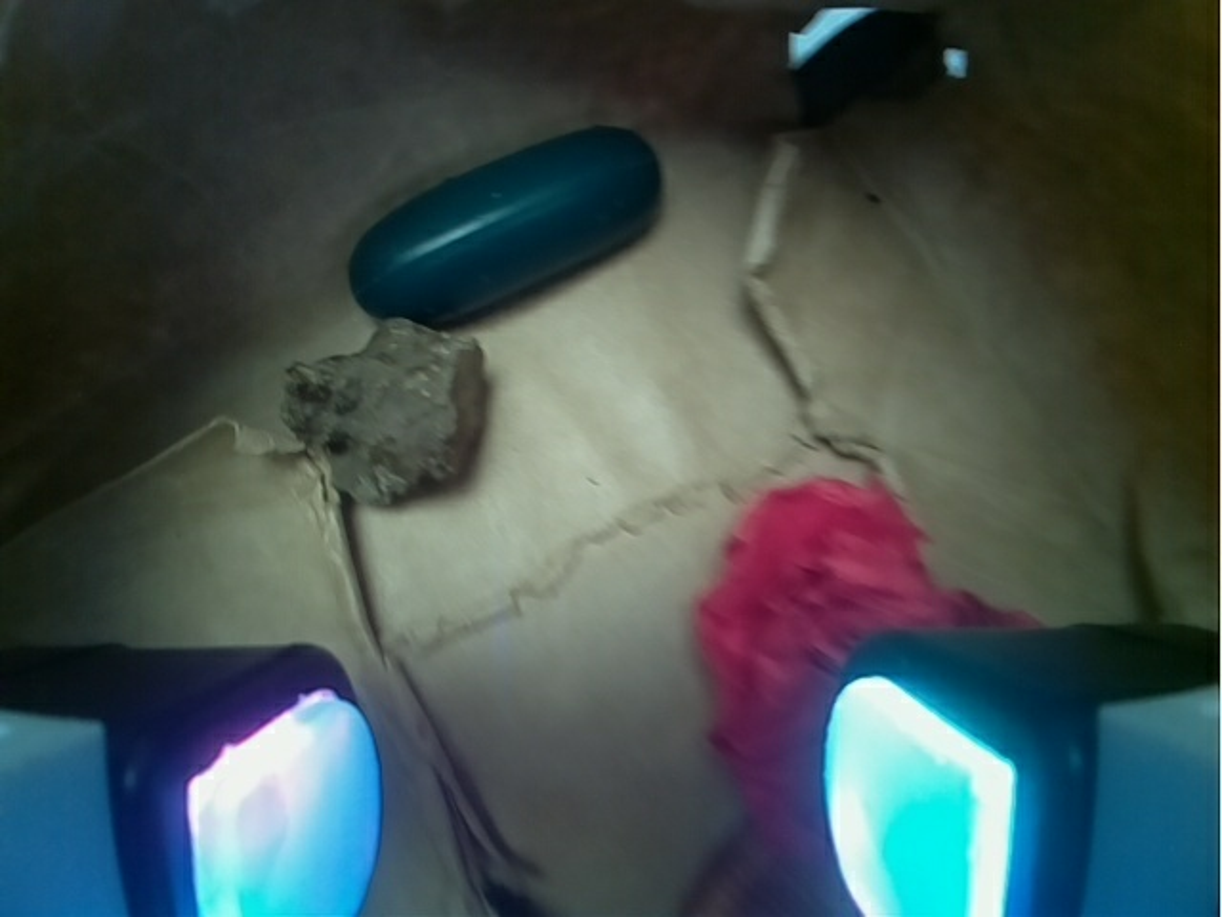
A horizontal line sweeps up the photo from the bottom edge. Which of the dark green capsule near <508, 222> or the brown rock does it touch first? the brown rock
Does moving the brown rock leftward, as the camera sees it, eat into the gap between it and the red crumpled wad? no
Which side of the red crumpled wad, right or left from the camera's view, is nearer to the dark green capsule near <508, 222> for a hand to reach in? left
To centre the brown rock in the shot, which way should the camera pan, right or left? left
